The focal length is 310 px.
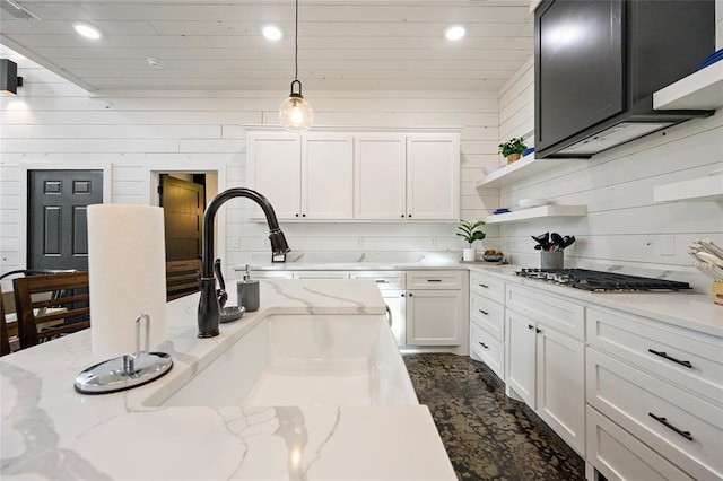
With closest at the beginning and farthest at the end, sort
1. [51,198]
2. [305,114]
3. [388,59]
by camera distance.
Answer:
[305,114] < [388,59] < [51,198]

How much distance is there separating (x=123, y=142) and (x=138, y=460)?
174 inches

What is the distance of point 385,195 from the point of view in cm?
342

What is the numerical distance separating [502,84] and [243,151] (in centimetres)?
305

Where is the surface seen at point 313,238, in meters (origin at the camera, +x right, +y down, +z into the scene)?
(-0.56, -0.02, 3.69)

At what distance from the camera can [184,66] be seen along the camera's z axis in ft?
10.6

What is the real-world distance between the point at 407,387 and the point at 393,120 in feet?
11.6

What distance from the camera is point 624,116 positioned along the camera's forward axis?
1495 mm

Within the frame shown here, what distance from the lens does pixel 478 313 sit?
114 inches

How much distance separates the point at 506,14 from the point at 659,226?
1.92 meters

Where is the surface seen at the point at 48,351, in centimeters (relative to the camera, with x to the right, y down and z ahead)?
(-71, 25, 72)

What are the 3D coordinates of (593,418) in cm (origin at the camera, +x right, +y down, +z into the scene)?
(108, 83, 147)

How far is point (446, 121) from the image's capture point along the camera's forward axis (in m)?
3.71

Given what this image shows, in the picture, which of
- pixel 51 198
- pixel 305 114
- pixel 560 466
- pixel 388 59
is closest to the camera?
pixel 560 466

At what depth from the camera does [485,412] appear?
7.03 feet

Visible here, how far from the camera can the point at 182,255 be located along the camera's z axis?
428 cm

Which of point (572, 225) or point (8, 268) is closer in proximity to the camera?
point (572, 225)

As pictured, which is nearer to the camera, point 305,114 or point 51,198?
point 305,114

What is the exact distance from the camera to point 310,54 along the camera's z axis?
3018mm

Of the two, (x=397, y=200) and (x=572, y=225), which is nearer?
(x=572, y=225)

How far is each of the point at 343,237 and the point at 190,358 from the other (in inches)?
120

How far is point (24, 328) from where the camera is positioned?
1.22m

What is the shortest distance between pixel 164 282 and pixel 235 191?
313 millimetres
